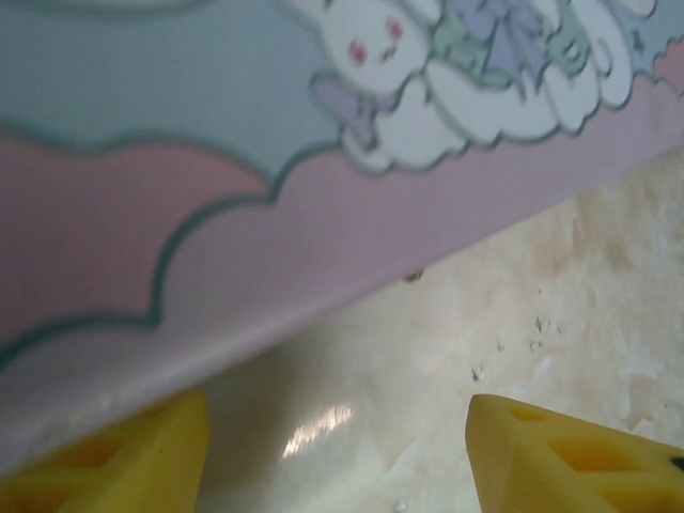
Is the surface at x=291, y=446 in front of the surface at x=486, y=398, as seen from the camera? No.
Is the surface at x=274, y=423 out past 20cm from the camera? No.
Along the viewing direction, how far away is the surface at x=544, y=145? 5.8cm.
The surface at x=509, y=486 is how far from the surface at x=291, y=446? 5.9cm.
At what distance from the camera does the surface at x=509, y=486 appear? 7.4cm.
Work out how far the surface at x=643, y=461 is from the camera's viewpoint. 6.4cm.
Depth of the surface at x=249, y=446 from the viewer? 10.7cm.
